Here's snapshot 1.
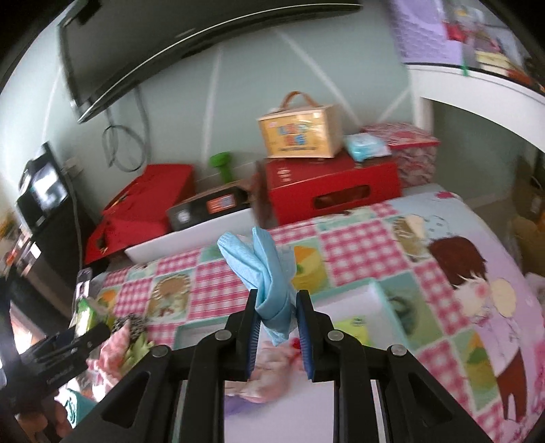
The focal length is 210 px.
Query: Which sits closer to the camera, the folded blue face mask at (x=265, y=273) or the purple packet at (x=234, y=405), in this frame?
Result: The folded blue face mask.
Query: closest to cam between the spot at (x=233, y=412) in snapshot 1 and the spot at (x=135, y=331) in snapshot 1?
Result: The spot at (x=233, y=412) in snapshot 1.
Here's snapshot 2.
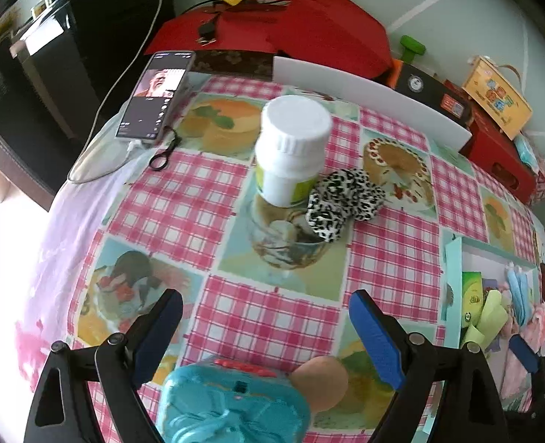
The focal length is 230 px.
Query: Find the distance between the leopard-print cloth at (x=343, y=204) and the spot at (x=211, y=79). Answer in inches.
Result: 11.6in.
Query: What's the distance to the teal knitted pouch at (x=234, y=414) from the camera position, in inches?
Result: 3.1in.
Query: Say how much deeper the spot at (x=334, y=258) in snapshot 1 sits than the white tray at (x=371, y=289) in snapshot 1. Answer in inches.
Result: 2.7in.
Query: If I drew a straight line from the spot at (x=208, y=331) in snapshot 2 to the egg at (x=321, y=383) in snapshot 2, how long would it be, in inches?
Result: 4.1in.
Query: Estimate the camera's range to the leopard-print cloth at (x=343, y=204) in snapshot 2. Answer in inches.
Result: 8.3in.
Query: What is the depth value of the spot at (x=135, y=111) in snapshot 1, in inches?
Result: 19.7in.
